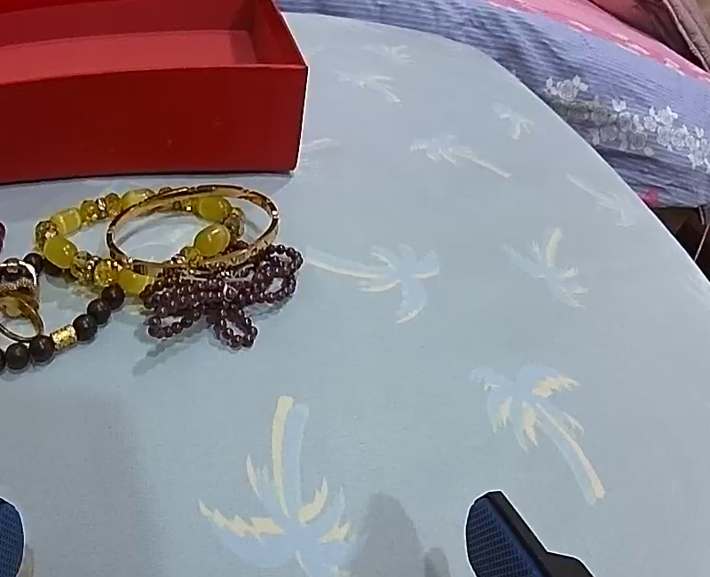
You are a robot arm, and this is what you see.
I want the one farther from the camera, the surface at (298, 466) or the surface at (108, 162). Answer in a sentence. The more distant is the surface at (108, 162).
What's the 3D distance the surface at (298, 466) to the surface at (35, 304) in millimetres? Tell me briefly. About 102 millimetres.
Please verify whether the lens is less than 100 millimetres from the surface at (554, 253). No
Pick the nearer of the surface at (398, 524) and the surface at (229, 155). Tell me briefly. Going with the surface at (398, 524).
